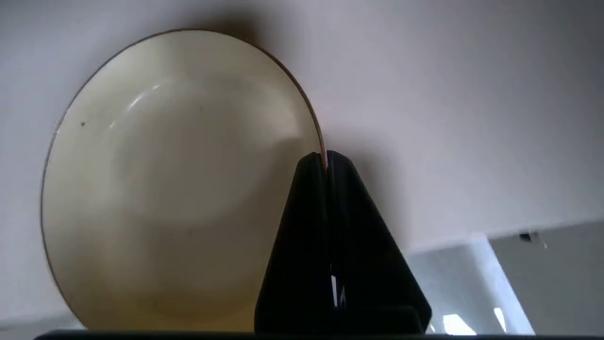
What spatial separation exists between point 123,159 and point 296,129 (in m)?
0.098

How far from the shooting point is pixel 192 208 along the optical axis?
0.163 meters

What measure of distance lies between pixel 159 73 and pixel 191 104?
0.022 m

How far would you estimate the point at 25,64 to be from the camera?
0.217 meters

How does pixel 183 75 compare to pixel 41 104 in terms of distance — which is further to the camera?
pixel 41 104

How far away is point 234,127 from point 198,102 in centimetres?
2.4

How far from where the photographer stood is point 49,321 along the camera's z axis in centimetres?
19.3

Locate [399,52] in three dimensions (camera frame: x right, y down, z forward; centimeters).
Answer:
(5.2, -6.2, 16.5)

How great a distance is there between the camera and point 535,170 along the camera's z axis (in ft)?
0.483

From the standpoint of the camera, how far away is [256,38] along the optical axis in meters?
0.184

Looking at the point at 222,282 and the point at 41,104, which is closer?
the point at 222,282

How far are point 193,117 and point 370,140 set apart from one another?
0.309 feet

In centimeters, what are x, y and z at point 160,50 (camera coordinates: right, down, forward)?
(-7.0, -5.8, 15.1)

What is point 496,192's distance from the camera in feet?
0.492

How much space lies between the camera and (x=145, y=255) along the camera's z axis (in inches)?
6.39

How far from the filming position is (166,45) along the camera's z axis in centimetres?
14.9

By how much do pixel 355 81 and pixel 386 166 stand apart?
49mm

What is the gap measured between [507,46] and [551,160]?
6.0 centimetres

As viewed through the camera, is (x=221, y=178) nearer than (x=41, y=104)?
Yes

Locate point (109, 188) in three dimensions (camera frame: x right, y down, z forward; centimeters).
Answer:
(-10.4, 1.1, 16.5)

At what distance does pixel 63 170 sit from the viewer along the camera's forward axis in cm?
15.5
